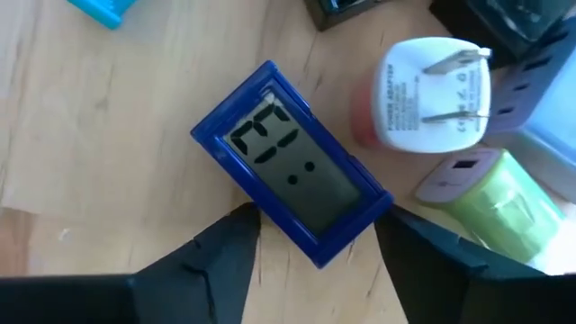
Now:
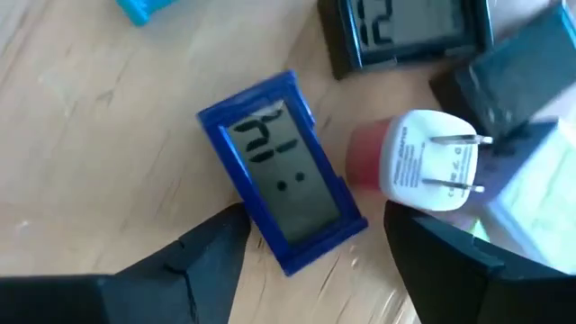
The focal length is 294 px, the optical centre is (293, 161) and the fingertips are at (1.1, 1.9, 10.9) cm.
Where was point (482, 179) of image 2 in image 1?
[513, 102]
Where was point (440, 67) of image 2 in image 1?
out of view
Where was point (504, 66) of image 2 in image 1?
out of view
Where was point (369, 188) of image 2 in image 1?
[374, 146]
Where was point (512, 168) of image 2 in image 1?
[547, 79]
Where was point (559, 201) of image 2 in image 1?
out of view
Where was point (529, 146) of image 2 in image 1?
[567, 46]
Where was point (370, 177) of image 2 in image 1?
[370, 132]
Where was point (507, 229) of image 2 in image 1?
[547, 150]
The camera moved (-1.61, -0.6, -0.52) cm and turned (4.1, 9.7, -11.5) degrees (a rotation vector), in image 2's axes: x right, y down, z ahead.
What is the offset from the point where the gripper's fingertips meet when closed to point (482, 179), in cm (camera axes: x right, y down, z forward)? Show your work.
Match in image 1: (513, 102)
Lens distortion: small
Corrected for the turn = (513, 102) rotated by (-4.1, -9.7, 11.5) degrees = (447, 164)
Disparity in x = 447 - 482 = -35 px
Pixels from centre = 447 - 293 = 154 px
Depth = (focal length * move right - pixels from centre * move ahead) / disparity = (294 * (-1.61) - 154 * (-0.52)) / (-35) = (-473.34 - (-80.08)) / (-35) = -393.26 / (-35) = 11.2 cm
Right of the camera = (x - centre x) * depth / focal length = (482 - 293) * 11.2 / 294 = 7.2 cm
Down from the camera = (y - centre y) * depth / focal length = (179 - 161) * 11.2 / 294 = 0.7 cm
From the fingertips = (right, down, depth) - fingertips = (7.2, 0.7, 11.2) - (1.1, 1.9, 10.9) = (6.1, -1.2, 0.3) cm
Would closing now pinch that exact spot? no
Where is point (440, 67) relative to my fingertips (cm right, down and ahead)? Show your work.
Match in image 1: out of view, so can't triangulate
Depth ~ 12.1 cm
Right of the camera = (x - centre x) * depth / focal length = (440 - 293) * 12.1 / 294 = 6.0 cm
Down from the camera = (y - centre y) * depth / focal length = (67 - 161) * 12.1 / 294 = -3.9 cm
From the fingertips = (right, down, depth) - fingertips = (6.0, -3.9, 12.1) - (1.1, 1.9, 10.9) = (4.9, -5.8, 1.2) cm
Would closing now pinch that exact spot? no
